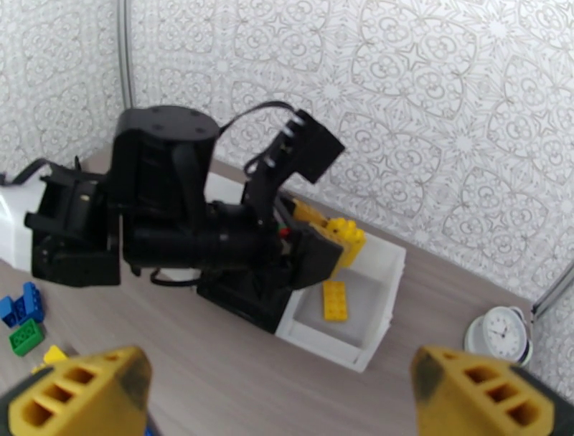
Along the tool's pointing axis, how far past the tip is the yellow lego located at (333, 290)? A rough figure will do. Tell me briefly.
Approximately 11 inches.
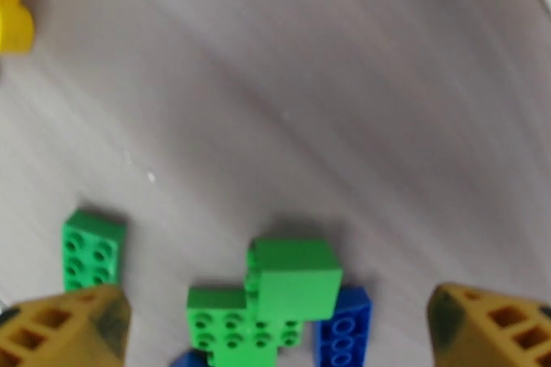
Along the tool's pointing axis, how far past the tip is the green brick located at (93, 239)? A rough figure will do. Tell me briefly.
Approximately 2 inches.
